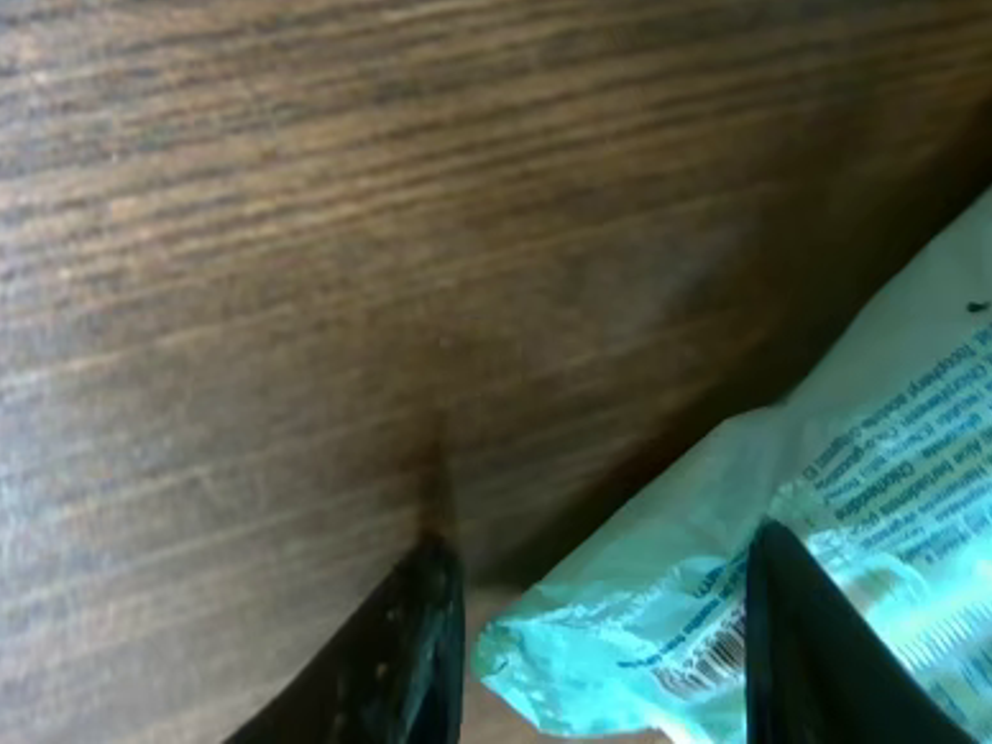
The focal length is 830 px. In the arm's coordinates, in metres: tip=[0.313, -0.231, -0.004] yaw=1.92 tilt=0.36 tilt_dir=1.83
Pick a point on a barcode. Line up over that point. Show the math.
Barcode: pixel (709, 671)
Spot straight below the gripper: (599, 580)
Offset right in the picture ≈ 0.011 m
Offset up in the picture ≈ -0.010 m
Picture right, in the arm's axes = (cos(yaw), sin(yaw)) = (cos(1.92), sin(1.92)) = (-0.342, 0.940)
Picture up, in the arm's axes = (-sin(yaw), cos(yaw)) = (-0.940, -0.342)
Move = offset right × picture right + offset up × picture up = 0.011 × (-0.342, 0.940) + (-0.010) × (-0.940, -0.342) = (0.006, 0.014) m
Target = tip + move = (0.313, -0.231) + (0.006, 0.014) = (0.319, -0.217) m
Length of the move = √(0.006² + 0.014²) = 0.015 m
Already lined up (within 0.02 m)? 0.015 < 0.02, so yes
